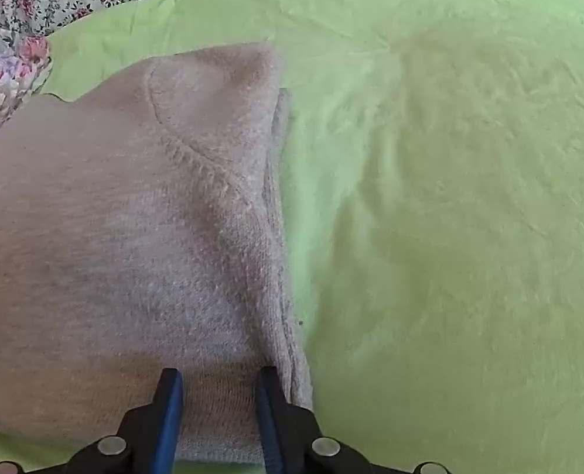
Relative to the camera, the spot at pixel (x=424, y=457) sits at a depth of 0.094 metres.
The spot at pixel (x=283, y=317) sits 0.121 metres from the camera.
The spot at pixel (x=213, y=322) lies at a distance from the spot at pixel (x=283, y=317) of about 0.024 metres.
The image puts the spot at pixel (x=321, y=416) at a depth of 0.117 metres.
